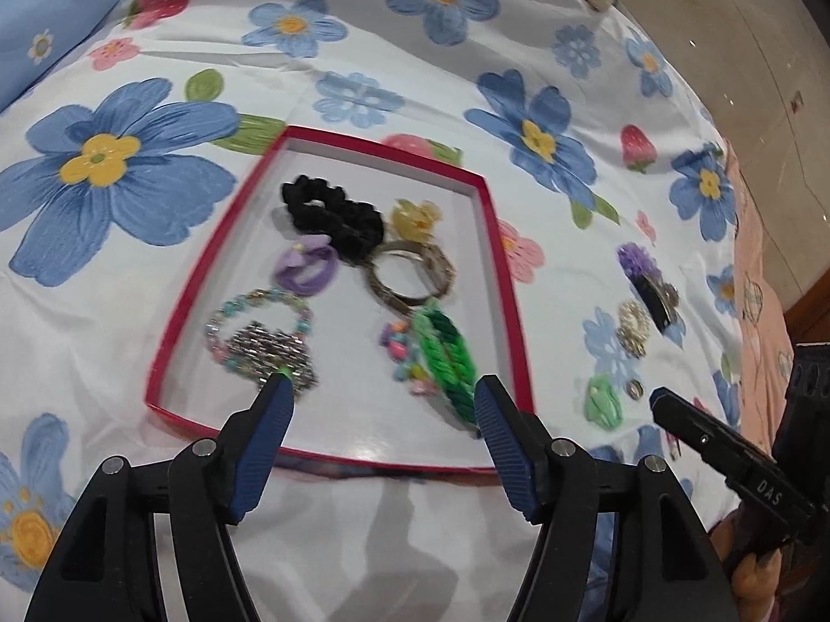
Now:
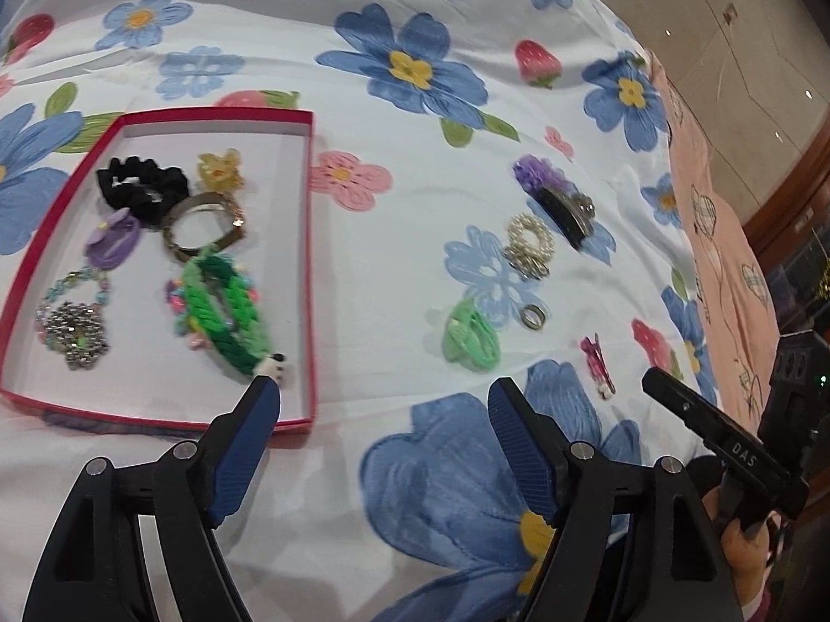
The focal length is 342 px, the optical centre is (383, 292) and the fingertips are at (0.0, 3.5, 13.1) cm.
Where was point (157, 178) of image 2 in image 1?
[351, 211]
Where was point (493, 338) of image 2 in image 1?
[618, 405]
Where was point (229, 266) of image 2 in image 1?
[449, 322]
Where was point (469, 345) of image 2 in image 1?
[606, 409]
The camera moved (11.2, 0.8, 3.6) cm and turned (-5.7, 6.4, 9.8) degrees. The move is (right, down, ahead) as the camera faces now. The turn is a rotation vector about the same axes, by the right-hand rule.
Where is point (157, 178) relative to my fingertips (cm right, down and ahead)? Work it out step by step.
Same point in image 1: (351, 211)
Lens distortion: too large to triangulate
Depth ~ 21.5 cm
Right of the camera ~ -17.7 cm
Down from the camera ~ -9.0 cm
Offset = (right, down, depth) - fingertips = (-17.7, -9.0, 21.5) - (0.0, 3.5, 13.1) = (-17.7, -12.5, 8.4) cm
Between the fingers? no
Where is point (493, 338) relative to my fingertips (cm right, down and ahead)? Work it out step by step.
Same point in image 1: (618, 405)
Lens distortion: too large to triangulate
Depth ~ 22.6 cm
Right of the camera ~ 7.6 cm
Down from the camera ~ 3.2 cm
Offset = (right, down, depth) - fingertips = (7.6, 3.2, 22.6) - (0.0, 3.5, 13.1) = (7.6, -0.3, 9.5) cm
Between the fingers? no
